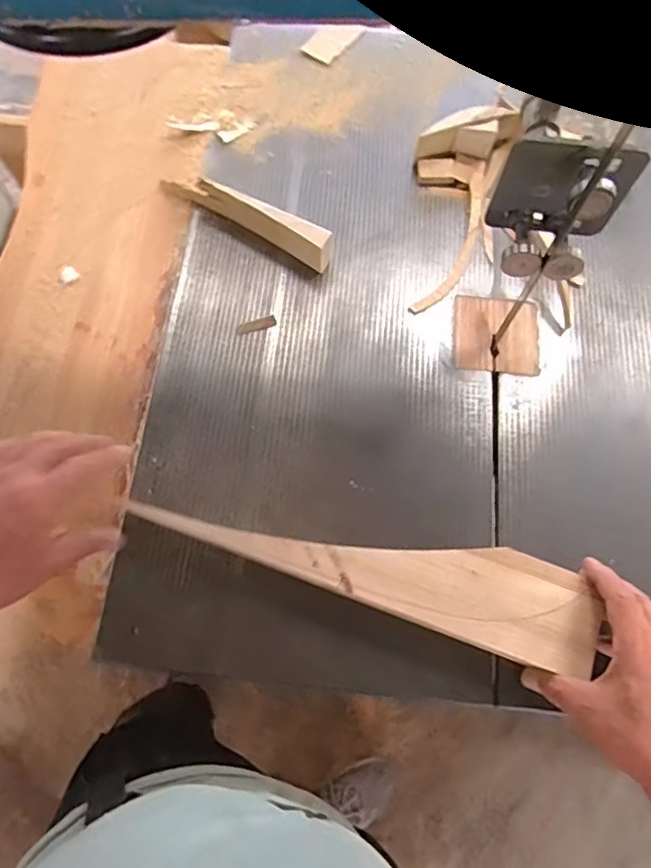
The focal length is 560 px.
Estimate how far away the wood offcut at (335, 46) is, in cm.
70.3
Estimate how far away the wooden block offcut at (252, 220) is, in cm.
57.9
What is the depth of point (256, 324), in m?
0.56
